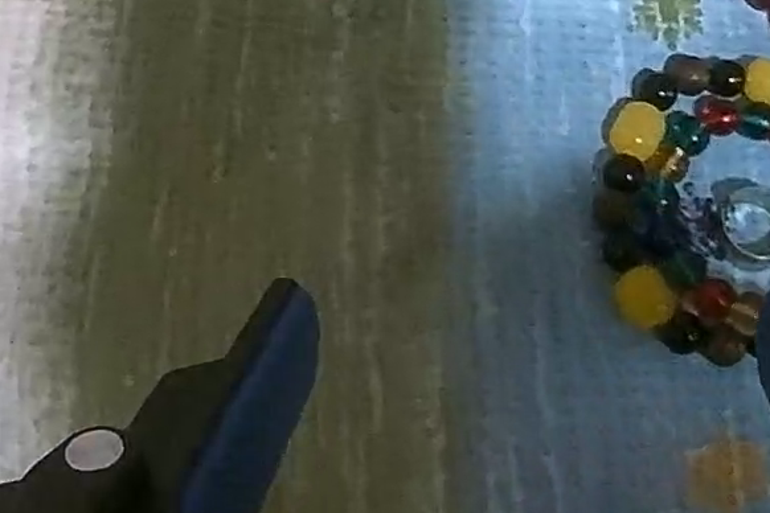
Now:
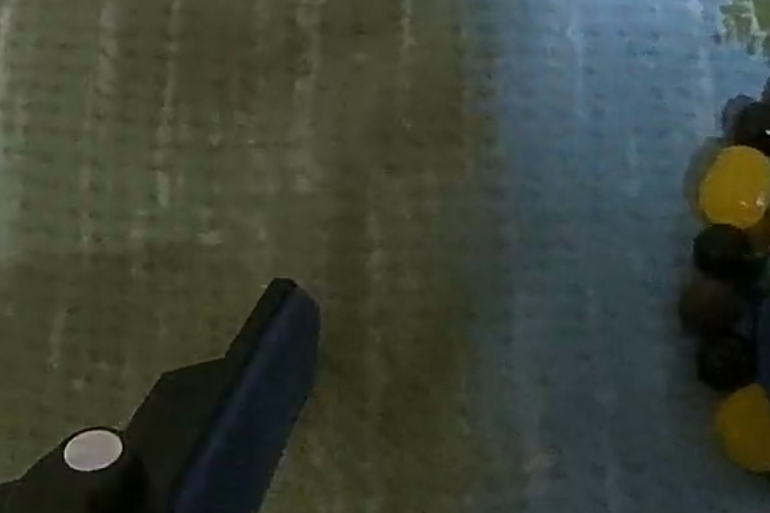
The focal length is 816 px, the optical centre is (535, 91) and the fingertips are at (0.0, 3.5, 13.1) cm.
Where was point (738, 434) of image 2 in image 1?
[631, 302]
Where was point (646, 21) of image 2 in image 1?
[577, 16]
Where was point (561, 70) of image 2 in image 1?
[516, 48]
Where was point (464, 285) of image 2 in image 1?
[443, 190]
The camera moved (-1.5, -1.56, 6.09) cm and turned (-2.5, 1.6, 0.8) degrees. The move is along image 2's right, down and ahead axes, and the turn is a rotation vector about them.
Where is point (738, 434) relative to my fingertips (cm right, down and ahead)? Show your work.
Same point in image 1: (631, 302)
Lens distortion: too large to triangulate
Estimated depth ≈ 11.7 cm
Right of the camera ≈ 3.2 cm
Down from the camera ≈ 5.4 cm
Offset = (right, down, depth) - fingertips = (3.2, 5.4, 11.7) - (0.0, 3.5, 13.1) = (3.2, 1.9, -1.4) cm
Between the fingers? maybe
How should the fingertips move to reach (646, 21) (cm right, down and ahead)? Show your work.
Same point in image 1: (577, 16)
Lens distortion: small
Without the rotation = (577, 16) rotated by (2.5, -1.6, -0.8) degrees = (553, -20)
Shift in x = 553 - 646 = -93 px
Pixels from centre = 553 - 535 = 18 px
Depth = (focal length * move right - pixels from centre * move ahead) / shift = (816 * (-1.5) - 18 * 6.09) / (-93) = (-1224 - 109.62) / (-93) = -1333.62 / (-93) = 14.3 cm
Right of the camera = (x - centre x) * depth / focal length = (646 - 535) * 14.3 / 816 = 1.9 cm
Down from the camera = (y - centre y) * depth / focal length = (21 - 91) * 14.3 / 816 = -1.2 cm
Offset = (right, down, depth) - fingertips = (1.9, -1.2, 14.3) - (0.0, 3.5, 13.1) = (1.9, -4.7, 1.2) cm
Between the fingers? no
